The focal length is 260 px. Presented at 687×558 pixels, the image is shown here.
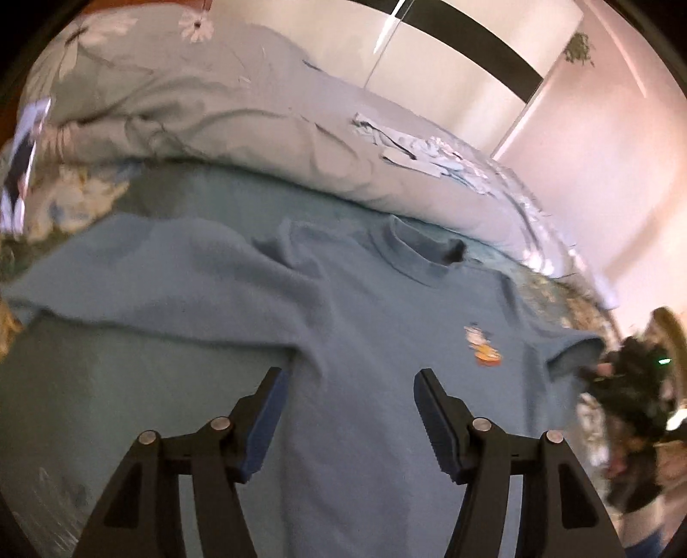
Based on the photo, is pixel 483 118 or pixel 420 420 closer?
pixel 420 420

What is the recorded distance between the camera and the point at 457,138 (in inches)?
39.03

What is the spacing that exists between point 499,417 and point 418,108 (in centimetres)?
173.3

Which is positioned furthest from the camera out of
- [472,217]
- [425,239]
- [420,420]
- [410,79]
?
[410,79]

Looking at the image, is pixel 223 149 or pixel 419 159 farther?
pixel 419 159

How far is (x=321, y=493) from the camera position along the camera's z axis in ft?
0.429

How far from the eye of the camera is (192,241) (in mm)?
204

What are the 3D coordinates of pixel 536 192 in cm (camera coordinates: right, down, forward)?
(209.9, -119.9, 219.5)

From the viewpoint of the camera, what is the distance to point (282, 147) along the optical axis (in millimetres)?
268

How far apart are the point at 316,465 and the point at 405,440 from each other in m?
0.070

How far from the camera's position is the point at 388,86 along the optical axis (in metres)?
1.170

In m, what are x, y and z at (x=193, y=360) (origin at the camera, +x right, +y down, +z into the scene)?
(-0.104, 0.040, 0.151)

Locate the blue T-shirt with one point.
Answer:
(365,344)

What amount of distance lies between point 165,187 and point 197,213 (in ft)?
0.222

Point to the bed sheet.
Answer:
(129, 408)

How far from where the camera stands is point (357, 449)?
6.22 inches

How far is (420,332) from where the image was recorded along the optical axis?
244 mm

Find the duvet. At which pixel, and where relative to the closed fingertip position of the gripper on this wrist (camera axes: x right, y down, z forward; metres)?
(193, 120), offset (-0.181, -0.246, 0.086)

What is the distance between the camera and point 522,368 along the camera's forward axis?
27.2 cm

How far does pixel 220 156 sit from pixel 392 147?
31.4cm
